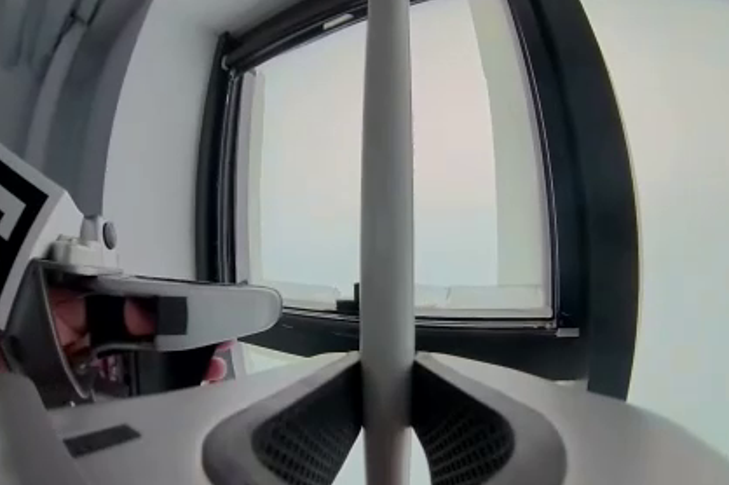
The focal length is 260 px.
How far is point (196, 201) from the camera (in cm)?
63.2
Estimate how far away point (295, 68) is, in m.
0.670
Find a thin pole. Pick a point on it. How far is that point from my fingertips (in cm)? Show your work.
Where the fingertips would meet: at (377, 353), depth ≈ 10.7 cm
Thin pole: at (388, 138), depth ≈ 9.6 cm
Forward = object depth - fingertip depth = 9.6 - 10.7 = -1.1 cm
Right of the fingertips ≈ 0.5 cm
Down from the fingertips ≈ -8.7 cm
Total distance = √(forward² + right² + down²) = √((-1.1)² + 0.5² + (-8.7)²) = 8.8 cm
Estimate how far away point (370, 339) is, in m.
0.093
